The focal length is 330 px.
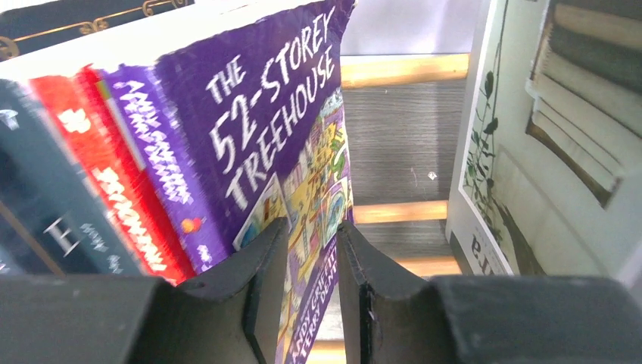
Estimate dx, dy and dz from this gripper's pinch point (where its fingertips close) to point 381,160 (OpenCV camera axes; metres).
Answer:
(0.066, -0.043, 0.174)

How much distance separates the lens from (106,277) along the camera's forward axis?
0.114ft

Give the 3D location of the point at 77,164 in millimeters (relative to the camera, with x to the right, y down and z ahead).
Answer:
(-70, -6, 95)

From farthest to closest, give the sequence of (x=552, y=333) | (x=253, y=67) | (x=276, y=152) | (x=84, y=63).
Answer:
(x=276, y=152) > (x=253, y=67) > (x=84, y=63) > (x=552, y=333)

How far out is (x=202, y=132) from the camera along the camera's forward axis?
0.316ft

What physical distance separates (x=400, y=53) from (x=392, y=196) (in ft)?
0.477

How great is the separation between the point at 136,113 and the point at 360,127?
0.867 ft

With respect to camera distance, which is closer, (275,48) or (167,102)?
(167,102)

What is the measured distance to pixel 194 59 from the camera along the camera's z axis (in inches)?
3.55

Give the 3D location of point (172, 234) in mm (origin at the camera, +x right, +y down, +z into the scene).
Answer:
(-48, 16, 109)

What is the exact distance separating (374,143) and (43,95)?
0.275m

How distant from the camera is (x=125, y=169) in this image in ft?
0.308

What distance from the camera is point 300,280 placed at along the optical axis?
0.585 ft

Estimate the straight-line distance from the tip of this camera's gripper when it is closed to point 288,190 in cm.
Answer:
1.9

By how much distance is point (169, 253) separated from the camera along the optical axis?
0.110m

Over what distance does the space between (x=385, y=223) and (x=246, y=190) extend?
21.5 cm

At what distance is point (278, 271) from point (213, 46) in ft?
0.250

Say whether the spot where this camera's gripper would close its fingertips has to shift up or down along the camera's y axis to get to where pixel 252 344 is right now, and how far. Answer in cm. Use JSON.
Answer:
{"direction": "down", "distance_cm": 1.7}

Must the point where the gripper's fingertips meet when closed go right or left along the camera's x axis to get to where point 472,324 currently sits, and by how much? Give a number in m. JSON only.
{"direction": "right", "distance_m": 0.018}

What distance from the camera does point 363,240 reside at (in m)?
0.114

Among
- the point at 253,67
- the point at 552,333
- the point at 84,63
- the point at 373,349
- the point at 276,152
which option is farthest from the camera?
the point at 276,152

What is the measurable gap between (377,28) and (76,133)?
31.3cm

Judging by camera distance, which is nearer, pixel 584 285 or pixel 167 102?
pixel 584 285

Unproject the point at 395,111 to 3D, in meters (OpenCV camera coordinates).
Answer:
(0.079, -0.076, 0.330)

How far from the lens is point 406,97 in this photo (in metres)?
0.331

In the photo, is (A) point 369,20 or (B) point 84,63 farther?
(A) point 369,20

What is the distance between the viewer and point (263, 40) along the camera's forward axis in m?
0.119
